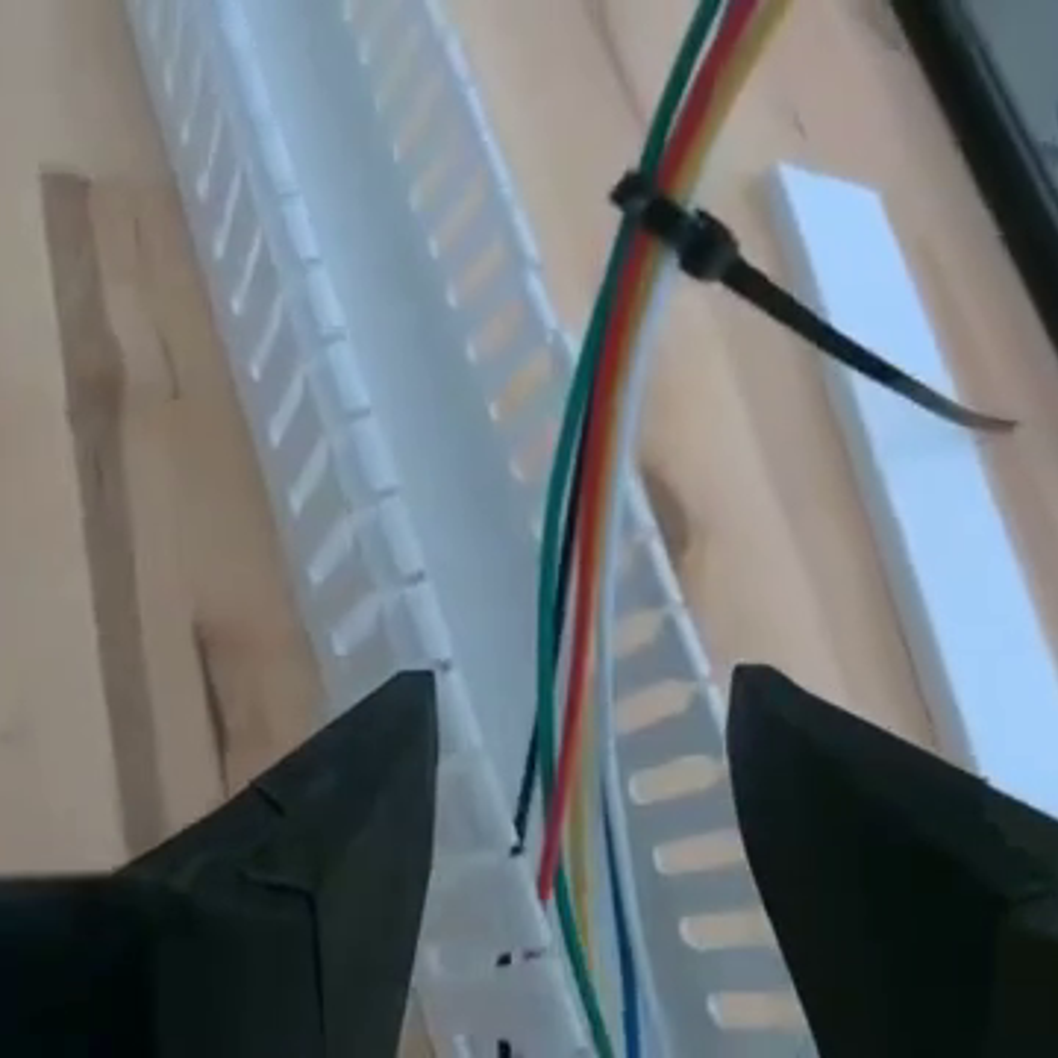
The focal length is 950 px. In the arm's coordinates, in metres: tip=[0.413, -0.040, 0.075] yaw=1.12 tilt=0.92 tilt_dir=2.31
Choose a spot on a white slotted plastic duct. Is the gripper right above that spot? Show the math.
White slotted plastic duct: pixel (401, 348)
Spot straight below the gripper: (358, 813)
Gap right in the picture: about 0.003 m
Gap up in the picture: about 0.105 m
Picture right, in the arm's axes = (cos(yaw), sin(yaw)) = (cos(1.12), sin(1.12)) = (0.436, 0.900)
Picture up, in the arm's axes = (-sin(yaw), cos(yaw)) = (-0.900, 0.436)
Move = gap right * picture right + gap up * picture up = 0.003 * (0.436, 0.900) + 0.105 * (-0.900, 0.436) = (-0.093, 0.048) m
New position = tip + move = (0.413, -0.040) + (-0.093, 0.048) = (0.320, 0.008) m
Distance to move = sqrt((-0.093)^2 + 0.048^2) = 0.105 m
Lined up (within 0.02 m)? 0.105 >= 0.02, so no
